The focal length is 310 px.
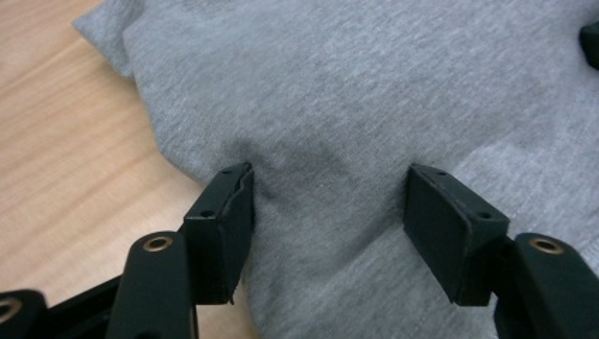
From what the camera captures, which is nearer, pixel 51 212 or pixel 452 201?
pixel 452 201

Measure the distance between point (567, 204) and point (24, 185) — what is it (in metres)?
0.20

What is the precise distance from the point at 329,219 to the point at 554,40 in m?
0.13

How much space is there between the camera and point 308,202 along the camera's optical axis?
0.09 m

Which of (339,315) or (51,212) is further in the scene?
(51,212)

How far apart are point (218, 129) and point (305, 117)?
28 mm

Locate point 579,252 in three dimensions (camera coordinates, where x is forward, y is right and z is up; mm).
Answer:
(88, 81, -24)

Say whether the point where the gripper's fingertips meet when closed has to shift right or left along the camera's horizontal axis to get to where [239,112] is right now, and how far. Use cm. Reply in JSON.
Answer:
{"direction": "left", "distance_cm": 2.9}

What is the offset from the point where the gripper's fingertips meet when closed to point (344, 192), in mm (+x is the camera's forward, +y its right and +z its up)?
(-20, 3, 0)

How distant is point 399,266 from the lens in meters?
0.09

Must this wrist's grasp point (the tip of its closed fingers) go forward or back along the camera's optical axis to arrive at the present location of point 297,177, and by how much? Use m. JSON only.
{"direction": "back", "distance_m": 0.019}

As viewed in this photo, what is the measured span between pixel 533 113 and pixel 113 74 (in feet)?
0.58

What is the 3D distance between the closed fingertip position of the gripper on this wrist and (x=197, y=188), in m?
0.05

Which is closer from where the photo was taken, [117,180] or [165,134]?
[165,134]

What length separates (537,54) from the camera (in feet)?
0.41

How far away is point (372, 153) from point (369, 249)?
1.13 inches

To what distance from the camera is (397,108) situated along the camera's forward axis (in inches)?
4.30

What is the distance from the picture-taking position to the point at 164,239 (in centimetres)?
6.6

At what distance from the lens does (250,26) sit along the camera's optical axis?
11.3 centimetres

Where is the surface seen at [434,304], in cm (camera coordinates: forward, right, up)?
(8.3, 3.7, -3.7)

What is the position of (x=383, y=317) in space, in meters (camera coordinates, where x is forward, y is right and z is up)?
(0.082, 0.023, -0.040)

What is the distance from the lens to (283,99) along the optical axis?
111 mm

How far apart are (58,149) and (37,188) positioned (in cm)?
1.8

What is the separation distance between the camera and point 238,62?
0.11m

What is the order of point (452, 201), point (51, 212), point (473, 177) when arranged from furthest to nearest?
point (51, 212) > point (473, 177) > point (452, 201)

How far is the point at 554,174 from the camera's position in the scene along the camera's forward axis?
97mm

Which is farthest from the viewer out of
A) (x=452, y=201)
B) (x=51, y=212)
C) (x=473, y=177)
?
(x=51, y=212)
